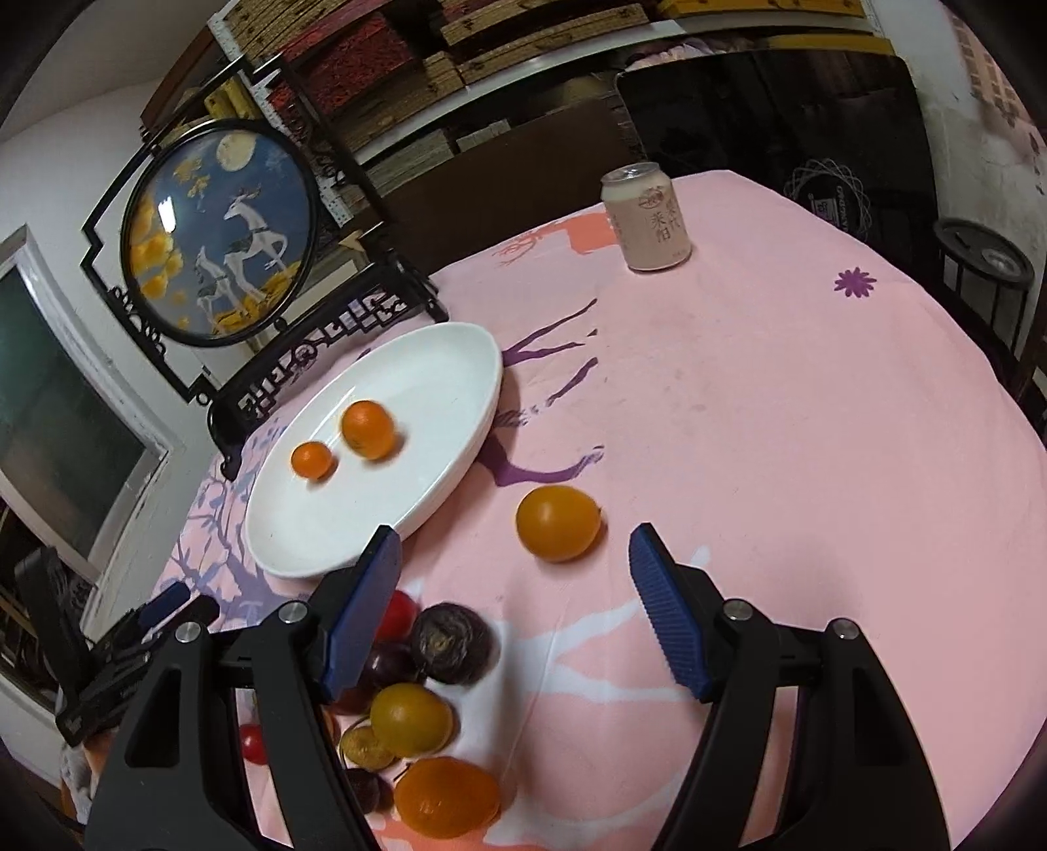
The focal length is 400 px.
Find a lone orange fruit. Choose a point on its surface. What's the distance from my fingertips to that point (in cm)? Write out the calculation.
Where the fingertips would meet: pixel (521, 538), depth ≈ 12.9 cm
Lone orange fruit: pixel (558, 522), depth ≈ 17.0 cm
Ahead = object depth - fingertip depth = 17.0 - 12.9 = 4.1 cm
Right of the fingertips ≈ 1.6 cm
Down from the fingertips ≈ 0.4 cm
Straight-line distance = √(ahead² + right² + down²) = √(4.1² + 1.6² + 0.4²) = 4.4 cm
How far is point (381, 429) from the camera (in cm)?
29.1
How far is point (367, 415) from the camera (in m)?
0.288
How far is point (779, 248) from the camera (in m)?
0.262
